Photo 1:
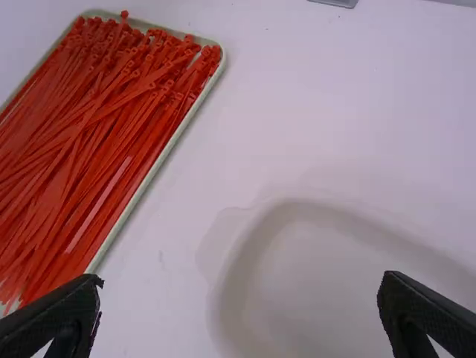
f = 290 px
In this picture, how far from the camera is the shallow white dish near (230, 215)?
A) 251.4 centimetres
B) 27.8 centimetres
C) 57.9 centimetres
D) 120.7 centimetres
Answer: B
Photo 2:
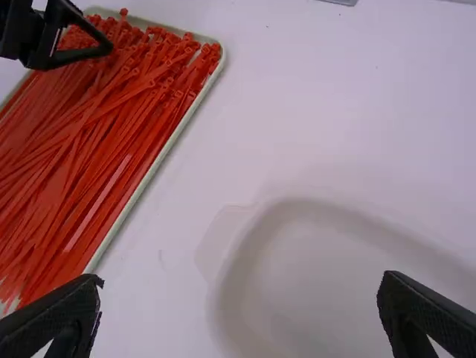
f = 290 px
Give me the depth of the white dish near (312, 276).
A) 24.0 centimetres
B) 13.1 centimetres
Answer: A
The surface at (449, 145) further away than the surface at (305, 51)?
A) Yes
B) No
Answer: B
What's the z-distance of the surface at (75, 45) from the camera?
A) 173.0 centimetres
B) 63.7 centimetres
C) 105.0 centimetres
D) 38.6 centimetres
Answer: D
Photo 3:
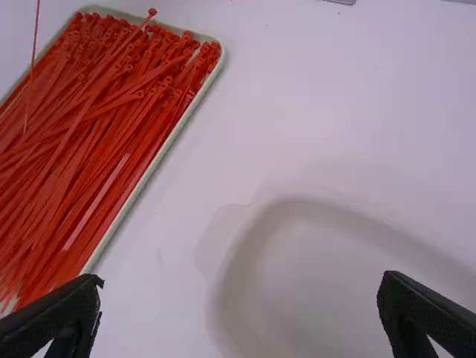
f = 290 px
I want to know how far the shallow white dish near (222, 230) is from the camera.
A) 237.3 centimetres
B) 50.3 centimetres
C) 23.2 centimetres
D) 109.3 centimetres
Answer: C
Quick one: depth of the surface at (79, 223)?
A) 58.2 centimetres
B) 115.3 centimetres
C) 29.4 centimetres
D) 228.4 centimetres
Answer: C
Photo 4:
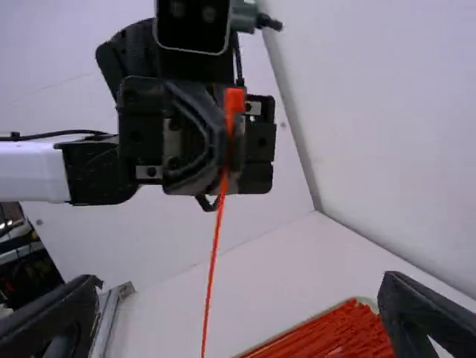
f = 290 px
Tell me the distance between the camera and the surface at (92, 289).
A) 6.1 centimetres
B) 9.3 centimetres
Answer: B
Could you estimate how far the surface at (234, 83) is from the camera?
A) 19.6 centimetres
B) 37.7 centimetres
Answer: A
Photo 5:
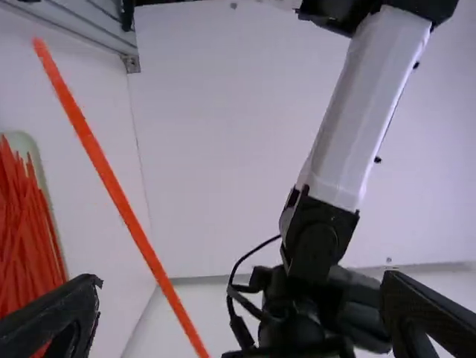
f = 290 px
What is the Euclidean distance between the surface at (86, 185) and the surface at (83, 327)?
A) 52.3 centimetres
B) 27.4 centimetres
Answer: A
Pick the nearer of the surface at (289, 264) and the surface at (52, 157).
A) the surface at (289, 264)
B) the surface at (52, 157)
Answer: A
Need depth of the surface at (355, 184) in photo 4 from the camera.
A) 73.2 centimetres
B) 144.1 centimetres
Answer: A
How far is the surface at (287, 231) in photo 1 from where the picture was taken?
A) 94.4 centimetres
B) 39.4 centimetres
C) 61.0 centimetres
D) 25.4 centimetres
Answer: D
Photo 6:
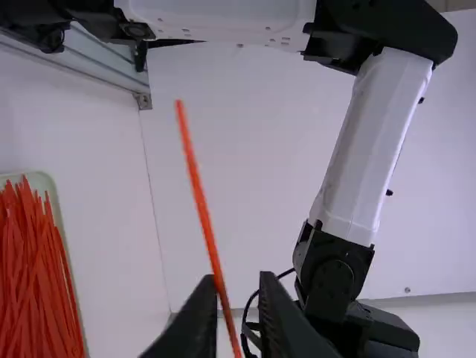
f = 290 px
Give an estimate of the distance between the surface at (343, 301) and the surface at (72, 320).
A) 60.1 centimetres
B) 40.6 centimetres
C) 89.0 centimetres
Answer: B
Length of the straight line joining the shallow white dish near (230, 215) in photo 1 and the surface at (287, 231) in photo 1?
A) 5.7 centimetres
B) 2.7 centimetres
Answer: A
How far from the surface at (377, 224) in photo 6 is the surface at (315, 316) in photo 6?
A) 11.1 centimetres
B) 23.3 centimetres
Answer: B
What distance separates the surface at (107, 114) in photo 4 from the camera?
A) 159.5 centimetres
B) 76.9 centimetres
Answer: B
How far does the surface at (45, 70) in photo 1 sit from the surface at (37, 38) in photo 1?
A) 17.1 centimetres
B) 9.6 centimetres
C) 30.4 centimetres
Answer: B
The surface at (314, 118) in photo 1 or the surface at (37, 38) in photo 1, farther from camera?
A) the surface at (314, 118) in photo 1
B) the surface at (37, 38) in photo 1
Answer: B
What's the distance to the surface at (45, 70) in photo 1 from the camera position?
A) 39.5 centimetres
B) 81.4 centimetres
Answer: A
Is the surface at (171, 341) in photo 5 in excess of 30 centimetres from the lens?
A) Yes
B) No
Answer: A
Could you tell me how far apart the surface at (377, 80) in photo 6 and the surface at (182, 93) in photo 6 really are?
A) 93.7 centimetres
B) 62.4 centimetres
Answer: B
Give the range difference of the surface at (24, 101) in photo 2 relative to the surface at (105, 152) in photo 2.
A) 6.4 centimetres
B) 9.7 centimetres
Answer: A
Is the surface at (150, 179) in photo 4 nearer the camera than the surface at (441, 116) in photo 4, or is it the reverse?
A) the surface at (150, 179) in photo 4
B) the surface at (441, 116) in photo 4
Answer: A
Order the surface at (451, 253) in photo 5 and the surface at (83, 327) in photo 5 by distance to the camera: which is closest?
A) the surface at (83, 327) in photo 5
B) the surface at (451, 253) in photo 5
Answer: A
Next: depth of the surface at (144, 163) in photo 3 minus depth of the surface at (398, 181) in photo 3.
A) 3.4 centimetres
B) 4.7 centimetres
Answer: B
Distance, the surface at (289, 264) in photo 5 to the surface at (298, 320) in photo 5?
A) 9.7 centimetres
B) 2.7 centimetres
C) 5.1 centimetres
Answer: C
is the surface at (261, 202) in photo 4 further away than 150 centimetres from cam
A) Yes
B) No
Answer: B
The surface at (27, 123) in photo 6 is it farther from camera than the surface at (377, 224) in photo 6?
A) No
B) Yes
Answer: B
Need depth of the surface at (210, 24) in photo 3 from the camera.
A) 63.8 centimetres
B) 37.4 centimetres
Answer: B
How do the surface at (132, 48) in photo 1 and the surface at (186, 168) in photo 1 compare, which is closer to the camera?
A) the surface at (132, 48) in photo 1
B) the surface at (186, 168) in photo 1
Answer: B
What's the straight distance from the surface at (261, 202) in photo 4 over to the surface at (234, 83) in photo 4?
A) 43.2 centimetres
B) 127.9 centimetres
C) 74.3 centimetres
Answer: C
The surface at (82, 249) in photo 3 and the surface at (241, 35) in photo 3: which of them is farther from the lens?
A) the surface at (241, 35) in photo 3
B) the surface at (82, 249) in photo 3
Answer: A
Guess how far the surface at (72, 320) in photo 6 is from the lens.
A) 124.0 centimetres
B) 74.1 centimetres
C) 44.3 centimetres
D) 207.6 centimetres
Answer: C
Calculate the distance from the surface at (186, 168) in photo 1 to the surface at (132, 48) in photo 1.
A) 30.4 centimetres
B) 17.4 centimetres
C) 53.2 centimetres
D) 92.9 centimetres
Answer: B
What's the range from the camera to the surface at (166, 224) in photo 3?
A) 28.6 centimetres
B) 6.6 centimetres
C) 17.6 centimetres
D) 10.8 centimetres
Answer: A
